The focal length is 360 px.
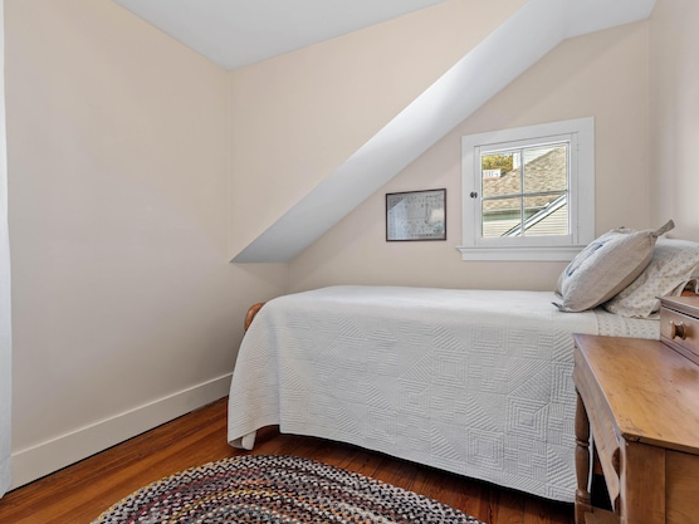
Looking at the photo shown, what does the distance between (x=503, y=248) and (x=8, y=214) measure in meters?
2.57

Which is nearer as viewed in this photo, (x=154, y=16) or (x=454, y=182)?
(x=154, y=16)

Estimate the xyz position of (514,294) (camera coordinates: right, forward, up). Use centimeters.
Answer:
(93, 205, -18)

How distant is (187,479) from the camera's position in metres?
1.48

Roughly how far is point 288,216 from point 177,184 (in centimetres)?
69

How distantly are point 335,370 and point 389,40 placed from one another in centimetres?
180

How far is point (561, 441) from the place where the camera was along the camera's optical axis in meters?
1.30

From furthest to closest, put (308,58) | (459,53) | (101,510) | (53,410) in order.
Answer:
(308,58) > (459,53) > (53,410) > (101,510)

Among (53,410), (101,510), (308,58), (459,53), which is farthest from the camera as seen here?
(308,58)

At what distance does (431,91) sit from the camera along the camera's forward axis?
195cm

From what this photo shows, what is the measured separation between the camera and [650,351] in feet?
3.18

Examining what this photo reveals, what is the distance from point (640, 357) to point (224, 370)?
2.32 metres

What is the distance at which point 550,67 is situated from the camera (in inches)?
90.1

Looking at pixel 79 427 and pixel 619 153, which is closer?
pixel 79 427

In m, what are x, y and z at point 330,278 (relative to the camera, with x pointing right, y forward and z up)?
(-0.16, 2.93, -0.13)

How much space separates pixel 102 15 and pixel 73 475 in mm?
2148

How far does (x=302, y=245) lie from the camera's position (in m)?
2.91

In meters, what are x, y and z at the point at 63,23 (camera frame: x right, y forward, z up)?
(-1.29, 1.58, 1.07)

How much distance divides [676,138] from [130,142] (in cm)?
263

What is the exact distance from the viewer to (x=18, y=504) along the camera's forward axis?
1.32 metres

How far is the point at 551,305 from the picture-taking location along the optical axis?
1.62m

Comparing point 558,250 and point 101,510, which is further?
point 558,250

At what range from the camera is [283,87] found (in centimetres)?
233
